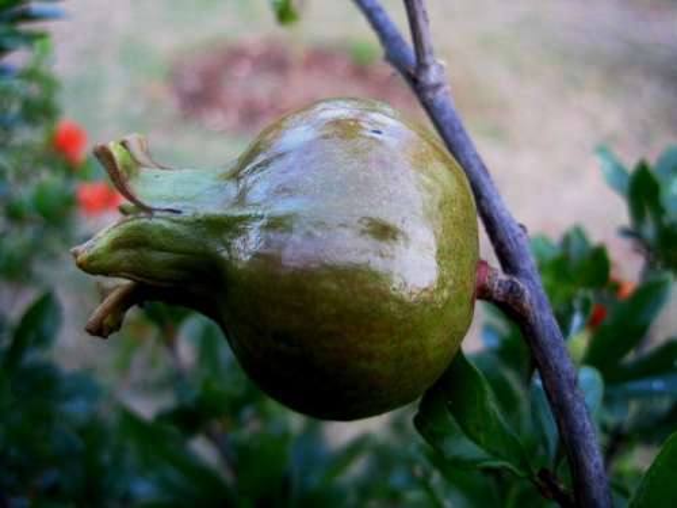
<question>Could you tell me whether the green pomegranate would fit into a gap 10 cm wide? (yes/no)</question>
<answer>Yes.</answer>
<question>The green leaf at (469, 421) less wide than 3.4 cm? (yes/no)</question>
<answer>Yes.</answer>
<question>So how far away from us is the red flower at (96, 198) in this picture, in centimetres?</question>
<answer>Seen from the camera, the red flower at (96, 198) lies at a depth of 52.8 cm.</answer>
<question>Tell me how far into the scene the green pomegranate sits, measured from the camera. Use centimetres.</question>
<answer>The green pomegranate appears at a camera distance of 22.1 cm.</answer>
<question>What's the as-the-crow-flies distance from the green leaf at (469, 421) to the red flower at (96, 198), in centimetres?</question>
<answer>distance from the green leaf at (469, 421) to the red flower at (96, 198) is roughly 32.3 cm</answer>
